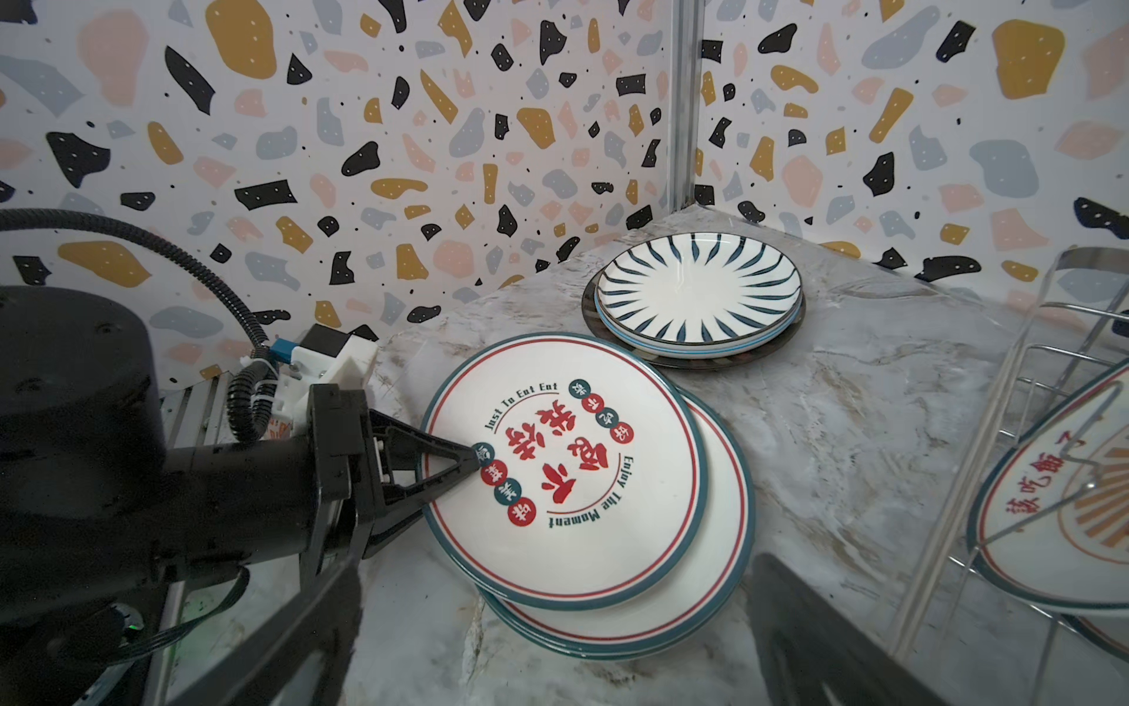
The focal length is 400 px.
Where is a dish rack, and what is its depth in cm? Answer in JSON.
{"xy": [935, 594], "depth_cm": 22.1}
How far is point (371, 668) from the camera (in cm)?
23.5
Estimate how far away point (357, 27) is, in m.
0.42
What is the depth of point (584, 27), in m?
0.52
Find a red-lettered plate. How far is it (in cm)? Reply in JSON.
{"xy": [570, 525], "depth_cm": 25.7}
